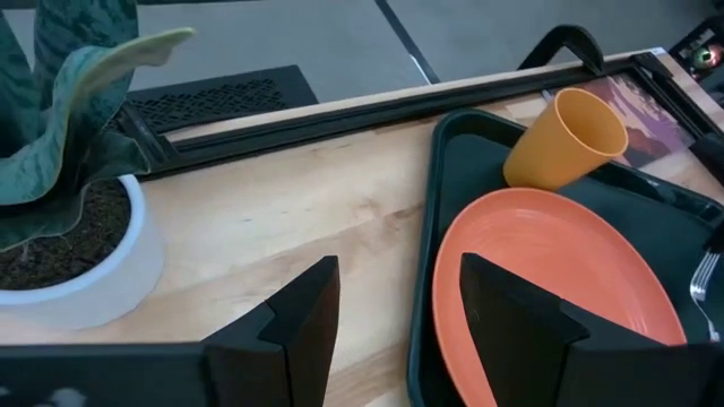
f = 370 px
Determine whether the white pot @ (68, 260) is within 8 centimeters of the end-effector fingertips. Return a boolean. Answer: false
